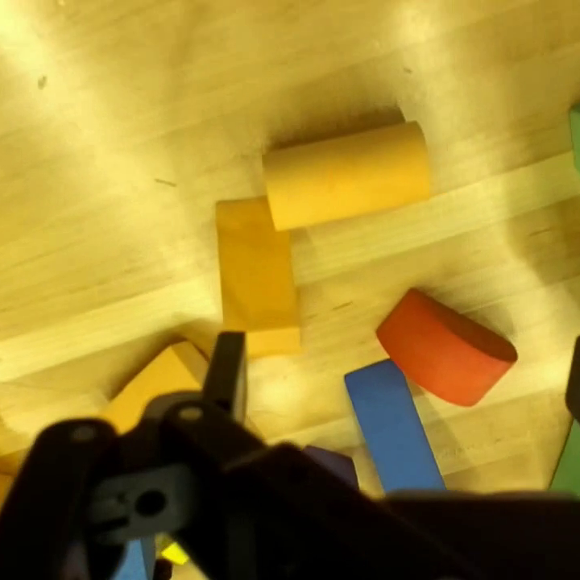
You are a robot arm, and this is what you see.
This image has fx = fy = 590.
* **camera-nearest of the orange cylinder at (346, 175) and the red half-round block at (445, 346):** orange cylinder
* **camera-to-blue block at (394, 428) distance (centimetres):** 36
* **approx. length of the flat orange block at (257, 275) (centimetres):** 8
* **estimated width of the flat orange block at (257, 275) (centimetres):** 4
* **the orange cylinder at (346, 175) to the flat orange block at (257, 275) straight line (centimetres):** 7
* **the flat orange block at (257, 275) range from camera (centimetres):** 29
